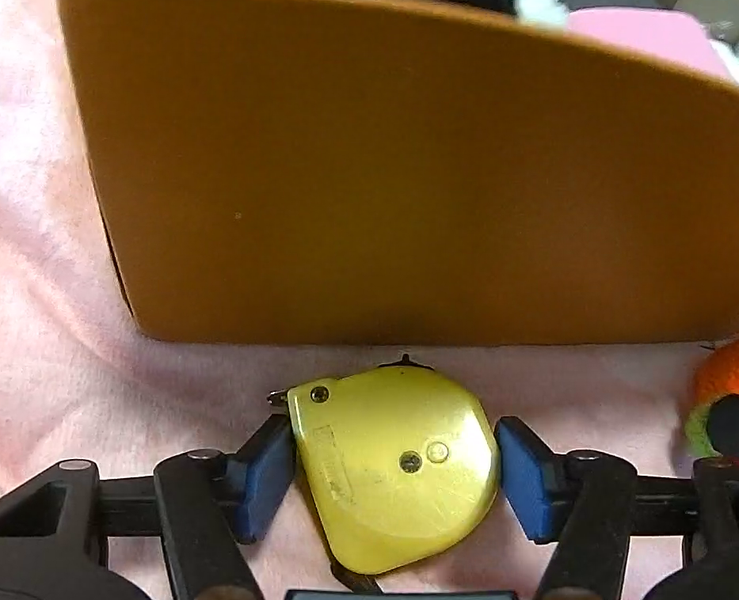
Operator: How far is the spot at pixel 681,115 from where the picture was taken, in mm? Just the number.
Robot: 87
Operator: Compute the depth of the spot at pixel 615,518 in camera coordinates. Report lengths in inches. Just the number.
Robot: 3.1
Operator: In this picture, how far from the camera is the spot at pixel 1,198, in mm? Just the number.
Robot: 154
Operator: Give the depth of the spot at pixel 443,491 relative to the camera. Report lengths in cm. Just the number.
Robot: 13.5
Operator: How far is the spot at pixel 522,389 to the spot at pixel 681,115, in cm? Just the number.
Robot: 11.2
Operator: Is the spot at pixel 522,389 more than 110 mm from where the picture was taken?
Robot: yep
